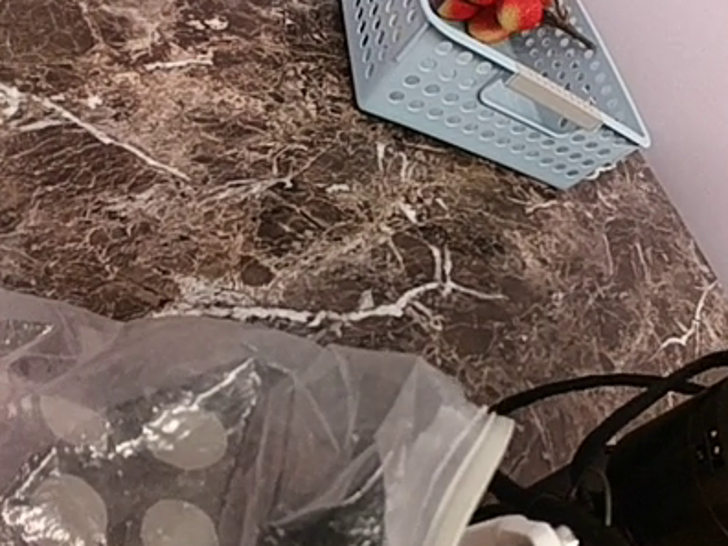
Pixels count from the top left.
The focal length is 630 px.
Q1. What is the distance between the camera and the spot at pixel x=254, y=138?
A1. Approx. 12.8 inches

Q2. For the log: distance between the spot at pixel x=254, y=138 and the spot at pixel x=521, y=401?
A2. Approx. 7.9 inches

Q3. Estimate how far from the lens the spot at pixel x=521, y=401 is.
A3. Approx. 13.0 inches

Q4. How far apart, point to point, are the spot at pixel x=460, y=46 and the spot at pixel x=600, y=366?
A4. Approx. 8.7 inches

